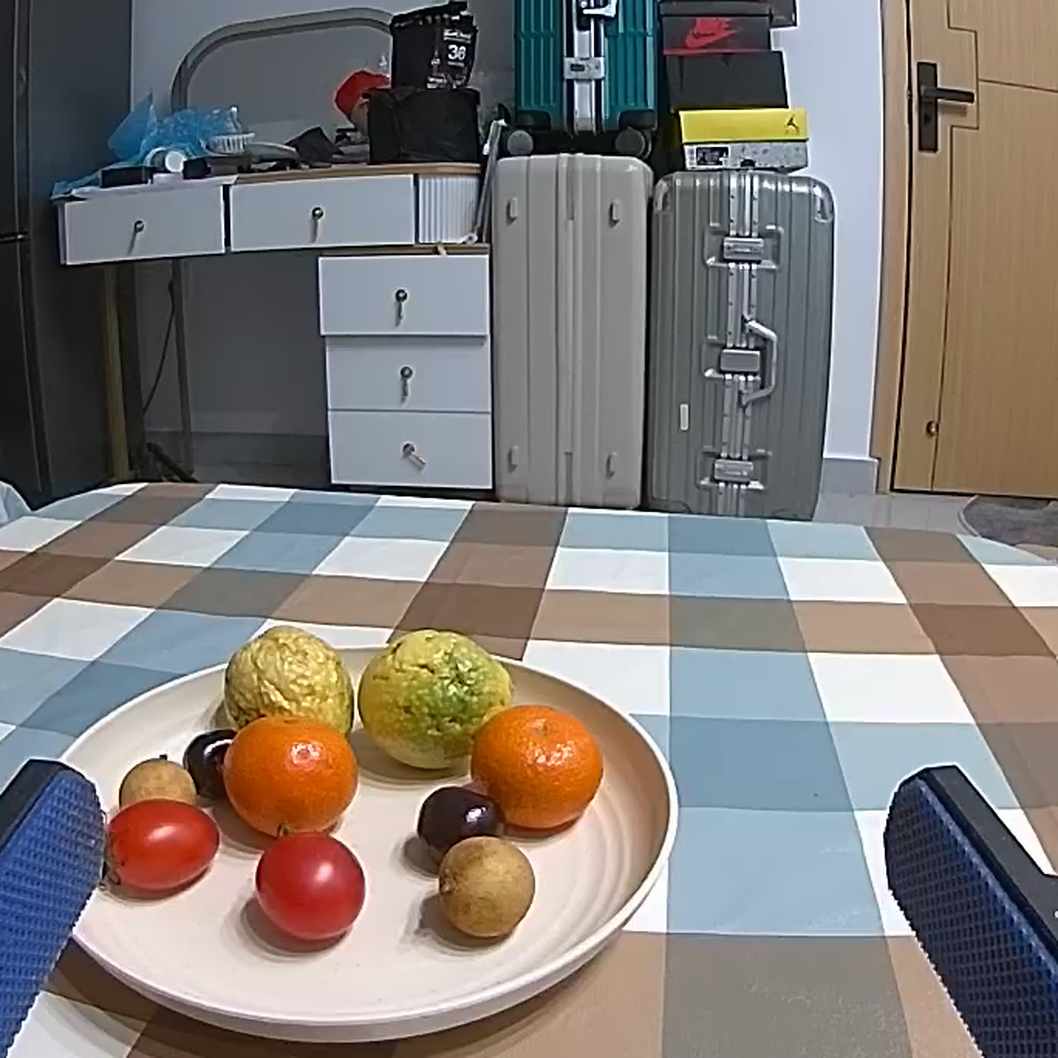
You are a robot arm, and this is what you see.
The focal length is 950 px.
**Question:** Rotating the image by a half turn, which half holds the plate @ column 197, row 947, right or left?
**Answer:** right

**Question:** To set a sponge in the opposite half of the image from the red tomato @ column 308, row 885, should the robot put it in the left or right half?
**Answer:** right

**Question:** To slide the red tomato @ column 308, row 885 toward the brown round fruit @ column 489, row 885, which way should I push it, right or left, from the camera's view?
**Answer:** right

